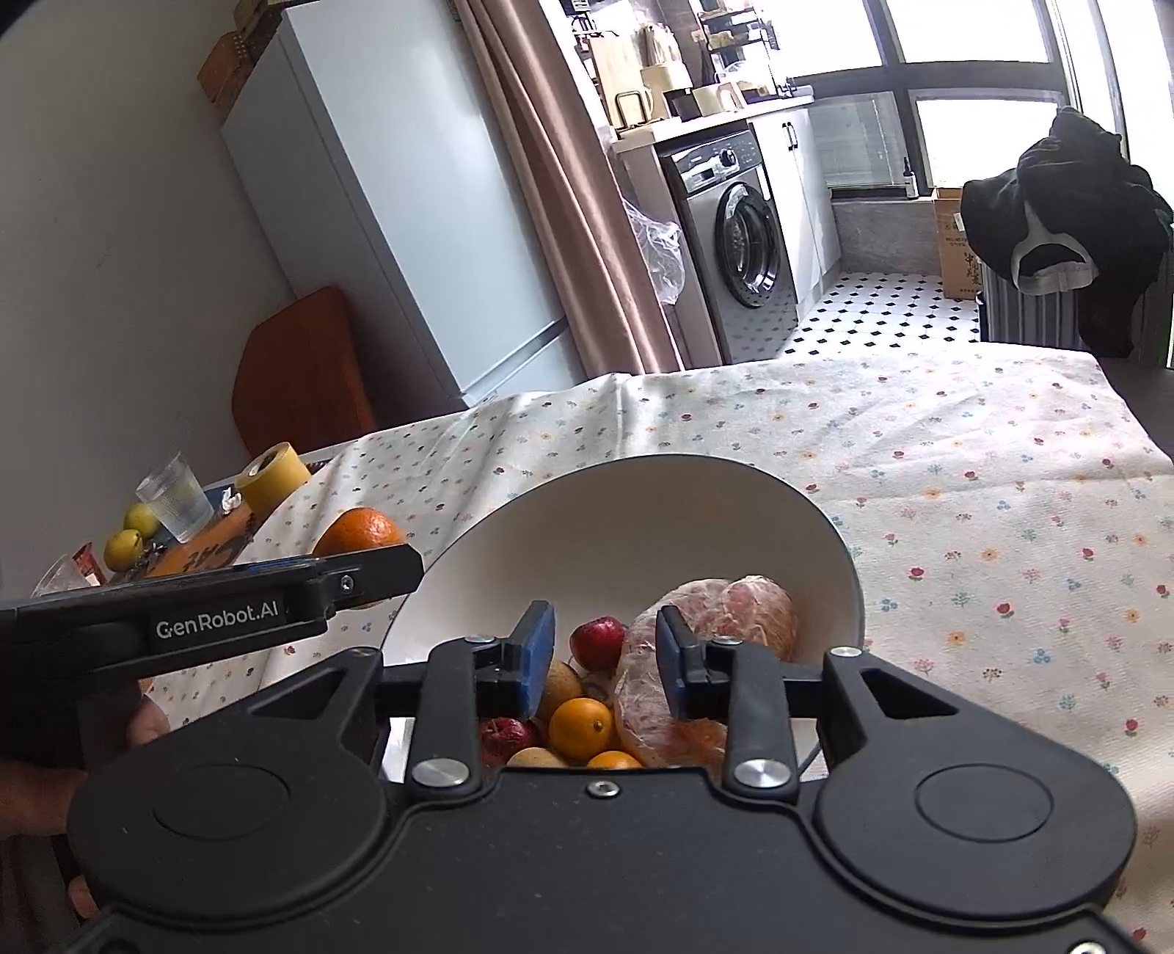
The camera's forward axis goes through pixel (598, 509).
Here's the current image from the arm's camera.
Input: If the camera's axes are x right, y down, z forward, what are the coordinates of the yellow tape roll relative to the camera, in centimeters?
Output: (-33.6, -0.9, 49.3)
